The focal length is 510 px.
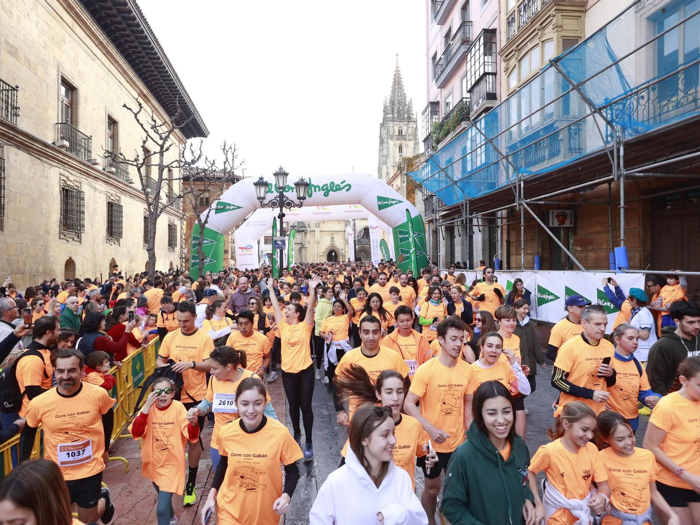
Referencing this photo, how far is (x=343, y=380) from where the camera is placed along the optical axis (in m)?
3.84

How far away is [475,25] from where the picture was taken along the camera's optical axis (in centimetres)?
2344

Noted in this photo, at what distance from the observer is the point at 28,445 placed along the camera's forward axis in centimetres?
378

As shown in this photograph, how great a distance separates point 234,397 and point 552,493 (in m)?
2.42

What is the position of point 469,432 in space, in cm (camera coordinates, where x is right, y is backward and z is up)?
(66, -285, -94)

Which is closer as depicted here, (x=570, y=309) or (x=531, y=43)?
(x=570, y=309)

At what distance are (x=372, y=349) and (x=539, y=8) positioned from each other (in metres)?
15.6

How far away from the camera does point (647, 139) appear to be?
8.62m

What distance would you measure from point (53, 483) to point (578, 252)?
14732 millimetres

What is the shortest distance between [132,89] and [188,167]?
6.82 m

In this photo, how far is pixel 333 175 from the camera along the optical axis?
20865mm

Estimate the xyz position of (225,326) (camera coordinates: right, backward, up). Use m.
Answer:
(-1.74, -7.11, -0.90)

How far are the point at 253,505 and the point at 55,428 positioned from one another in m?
1.61

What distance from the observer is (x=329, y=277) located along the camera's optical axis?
53.9 feet

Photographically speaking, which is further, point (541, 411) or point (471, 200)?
point (471, 200)

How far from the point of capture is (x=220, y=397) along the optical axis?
13.6 ft

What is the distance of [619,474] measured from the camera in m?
3.34

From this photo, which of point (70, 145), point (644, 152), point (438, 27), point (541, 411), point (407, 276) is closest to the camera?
point (541, 411)

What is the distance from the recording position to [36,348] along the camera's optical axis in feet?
14.7

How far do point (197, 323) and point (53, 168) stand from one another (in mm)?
12603

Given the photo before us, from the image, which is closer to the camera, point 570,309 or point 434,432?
point 434,432

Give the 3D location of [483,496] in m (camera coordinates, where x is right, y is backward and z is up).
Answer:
(0.69, -2.66, -1.21)

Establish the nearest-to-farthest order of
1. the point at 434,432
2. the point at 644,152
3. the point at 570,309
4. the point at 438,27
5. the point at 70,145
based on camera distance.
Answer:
1. the point at 434,432
2. the point at 570,309
3. the point at 644,152
4. the point at 70,145
5. the point at 438,27
